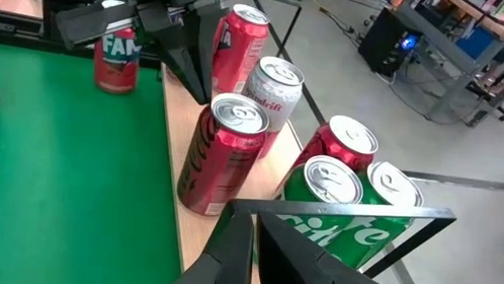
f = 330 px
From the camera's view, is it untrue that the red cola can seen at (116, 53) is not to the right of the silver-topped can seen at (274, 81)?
no
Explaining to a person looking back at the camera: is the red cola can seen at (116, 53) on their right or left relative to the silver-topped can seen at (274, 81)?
right
